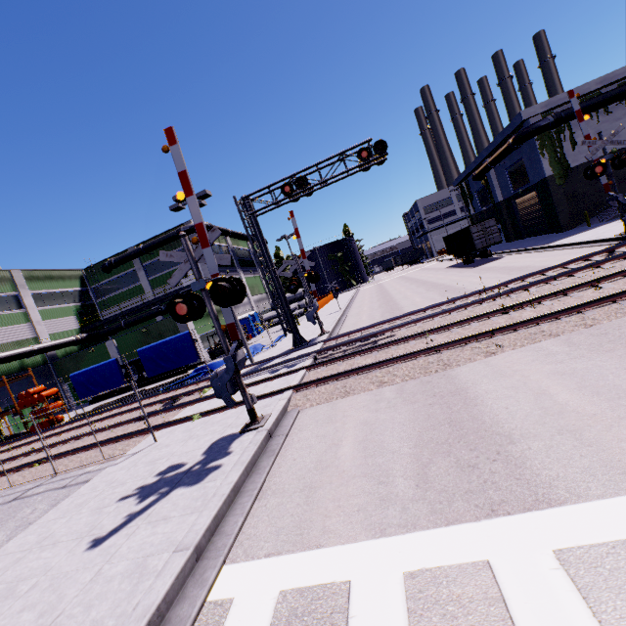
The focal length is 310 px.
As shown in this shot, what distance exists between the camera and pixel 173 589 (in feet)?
12.5

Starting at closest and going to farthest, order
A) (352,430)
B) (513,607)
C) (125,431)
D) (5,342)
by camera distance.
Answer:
(513,607), (352,430), (125,431), (5,342)

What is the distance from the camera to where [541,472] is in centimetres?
378

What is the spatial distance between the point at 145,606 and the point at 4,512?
9.44 meters

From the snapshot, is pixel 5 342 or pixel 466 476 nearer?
pixel 466 476

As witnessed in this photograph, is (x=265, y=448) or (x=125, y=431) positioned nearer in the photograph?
(x=265, y=448)

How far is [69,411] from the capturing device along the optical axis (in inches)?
1188

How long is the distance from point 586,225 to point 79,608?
35.2 meters

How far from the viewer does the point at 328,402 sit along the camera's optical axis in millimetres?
8445

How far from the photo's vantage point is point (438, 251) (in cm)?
7719

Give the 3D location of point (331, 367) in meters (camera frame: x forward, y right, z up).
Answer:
(11.38, 0.66, -1.97)

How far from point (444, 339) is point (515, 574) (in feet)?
25.0

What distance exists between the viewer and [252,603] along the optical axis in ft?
11.3

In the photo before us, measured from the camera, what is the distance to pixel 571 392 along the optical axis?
5105mm

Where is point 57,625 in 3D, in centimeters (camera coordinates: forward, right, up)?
(381, -311, -380)

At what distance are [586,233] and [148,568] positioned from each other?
28023 mm

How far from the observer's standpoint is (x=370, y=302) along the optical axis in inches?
1176

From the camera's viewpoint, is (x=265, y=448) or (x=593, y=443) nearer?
(x=593, y=443)

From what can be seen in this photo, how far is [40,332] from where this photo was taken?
31.8 m

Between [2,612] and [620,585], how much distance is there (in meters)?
7.37

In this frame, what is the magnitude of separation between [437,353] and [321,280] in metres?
68.6

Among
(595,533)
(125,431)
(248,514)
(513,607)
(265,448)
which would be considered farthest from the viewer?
(125,431)

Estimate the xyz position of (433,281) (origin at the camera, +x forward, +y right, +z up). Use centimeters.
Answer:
(2833, 1093, 288)
